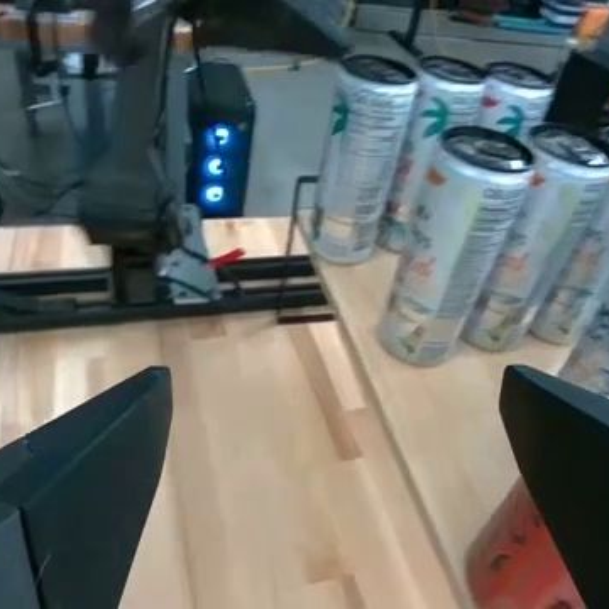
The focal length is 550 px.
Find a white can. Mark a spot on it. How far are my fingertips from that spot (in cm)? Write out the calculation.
Where the fingertips would meet: at (351, 394), depth ~ 10.9 cm
White can: at (574, 154), depth ~ 32.0 cm
Forward = object depth - fingertip depth = 32.0 - 10.9 = 21.1 cm
Right of the fingertips ~ 15.1 cm
Down from the fingertips ~ -10.4 cm
Total distance = sqrt(forward**2 + right**2 + down**2) = sqrt(21.1**2 + 15.1**2 + (-10.4)**2) = 28.0 cm
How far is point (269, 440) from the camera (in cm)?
50.0
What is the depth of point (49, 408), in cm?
49.3
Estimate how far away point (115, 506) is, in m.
0.080
